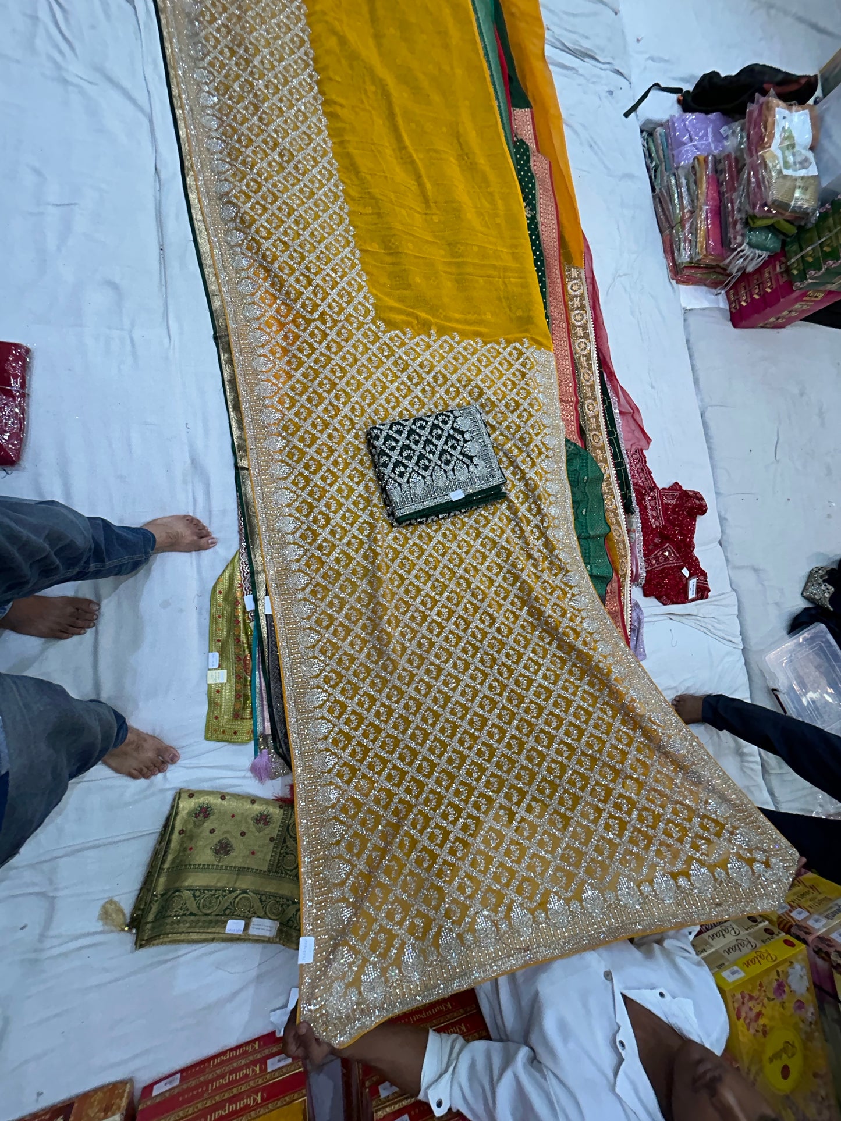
1. The plastic wrapped fabric bundle seen at [781, 160] to the stack of packaged fabric seen at [730, 187], how far? (in m)
approximately 0.15 metres
2. Next: depth of the stack of packaged fabric seen at [730, 187] minus depth of the gold brocade fabric seen at [229, 659]. (in m)
approximately 0.50 metres
3. How much farther away does the spot at [240, 25] sit than the cardboard box seen at [738, 946]? (in m)
approximately 0.21 metres
4. the spot at [135, 882] vs the plastic wrapped fabric bundle seen at [781, 160], which is further away
the plastic wrapped fabric bundle seen at [781, 160]
5. How far apart, point to point, are the gold brocade fabric seen at [229, 659] and the cardboard box seen at [738, 946]? (in m)
approximately 1.12 metres
6. Depth reading at the spot at [275, 21]? (in m)
approximately 1.54 metres
7. Camera distance of the spot at [352, 256]? (in m)
approximately 1.51 metres
8. Next, the distance between the spot at [240, 25] and the spot at [352, 256]. (in m)
approximately 0.57 metres
